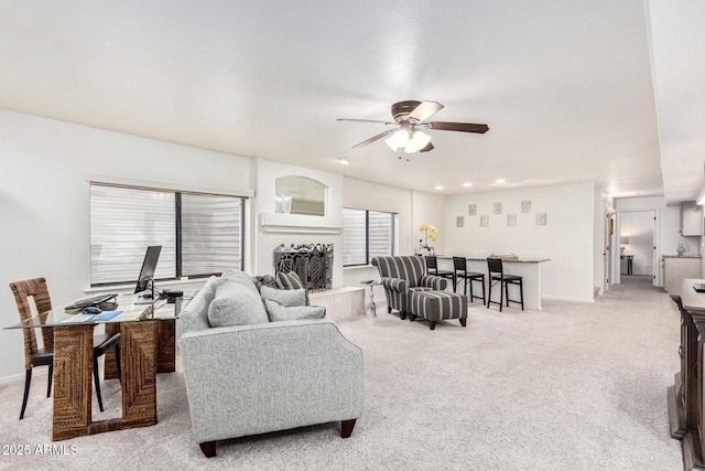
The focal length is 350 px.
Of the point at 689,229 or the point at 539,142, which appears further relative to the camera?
the point at 689,229

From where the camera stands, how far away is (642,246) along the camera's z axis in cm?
1042

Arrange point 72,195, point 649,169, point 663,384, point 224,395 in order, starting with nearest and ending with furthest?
1. point 224,395
2. point 663,384
3. point 72,195
4. point 649,169

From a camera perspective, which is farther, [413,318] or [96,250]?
[413,318]

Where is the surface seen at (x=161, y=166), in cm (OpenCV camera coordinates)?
(-220, -80, 398)

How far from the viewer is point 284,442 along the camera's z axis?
2107 mm

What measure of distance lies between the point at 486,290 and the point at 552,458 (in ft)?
16.1

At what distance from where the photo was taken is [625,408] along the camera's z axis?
2.51 metres

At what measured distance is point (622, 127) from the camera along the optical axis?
333 cm

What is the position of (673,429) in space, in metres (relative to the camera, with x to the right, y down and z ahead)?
(2.03, 1.22, 2.19)

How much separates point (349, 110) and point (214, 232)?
264 centimetres

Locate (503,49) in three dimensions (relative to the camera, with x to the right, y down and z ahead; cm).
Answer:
(88, -108, 202)

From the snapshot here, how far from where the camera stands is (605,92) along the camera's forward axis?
8.42 feet

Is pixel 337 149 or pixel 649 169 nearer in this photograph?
pixel 337 149

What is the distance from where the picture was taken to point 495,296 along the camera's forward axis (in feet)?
21.4

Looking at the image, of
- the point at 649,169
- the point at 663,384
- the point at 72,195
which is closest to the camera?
the point at 663,384

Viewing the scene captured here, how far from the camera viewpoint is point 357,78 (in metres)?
2.40

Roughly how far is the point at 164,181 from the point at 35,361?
2224 mm

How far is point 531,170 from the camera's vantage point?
543 centimetres

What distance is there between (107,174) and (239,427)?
3.04 m

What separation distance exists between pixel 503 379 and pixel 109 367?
3.48m

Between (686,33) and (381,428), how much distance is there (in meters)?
2.52

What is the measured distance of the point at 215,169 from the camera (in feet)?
14.6
